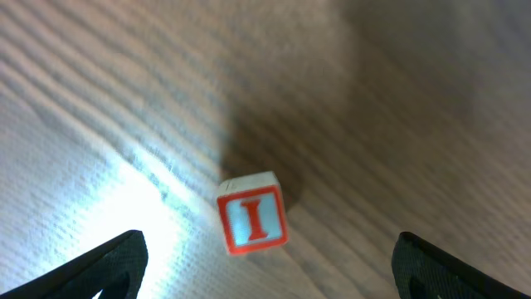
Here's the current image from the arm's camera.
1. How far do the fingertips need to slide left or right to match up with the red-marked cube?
0.7 cm to the left
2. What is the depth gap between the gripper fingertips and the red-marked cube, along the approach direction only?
3.2 cm
